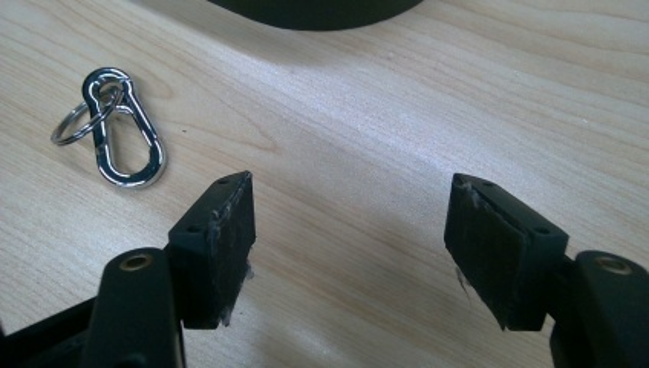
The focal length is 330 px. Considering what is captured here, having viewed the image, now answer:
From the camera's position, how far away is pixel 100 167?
122 mm

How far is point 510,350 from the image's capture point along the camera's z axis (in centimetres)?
11.5

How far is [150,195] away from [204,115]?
1.45 inches

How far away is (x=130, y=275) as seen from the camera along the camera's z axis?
2.38 inches

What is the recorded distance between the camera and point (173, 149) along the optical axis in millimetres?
130

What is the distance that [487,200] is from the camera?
3.10 inches

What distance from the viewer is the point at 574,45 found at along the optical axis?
140 millimetres

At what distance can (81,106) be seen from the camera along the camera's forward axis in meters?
0.13

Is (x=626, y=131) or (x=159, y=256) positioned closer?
(x=159, y=256)

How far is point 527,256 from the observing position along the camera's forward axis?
0.217 ft

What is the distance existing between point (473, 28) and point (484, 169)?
0.204 feet

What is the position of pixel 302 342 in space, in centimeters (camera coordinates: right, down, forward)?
(-0.7, 5.5, 11.5)

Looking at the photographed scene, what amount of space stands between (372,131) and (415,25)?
0.170ft

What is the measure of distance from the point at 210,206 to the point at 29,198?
0.10 metres

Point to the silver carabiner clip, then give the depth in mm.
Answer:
(123, 126), 131 mm

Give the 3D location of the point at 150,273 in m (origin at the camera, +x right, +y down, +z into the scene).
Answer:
(-0.032, 0.017, 0.061)

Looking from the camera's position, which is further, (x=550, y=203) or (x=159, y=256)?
(x=550, y=203)
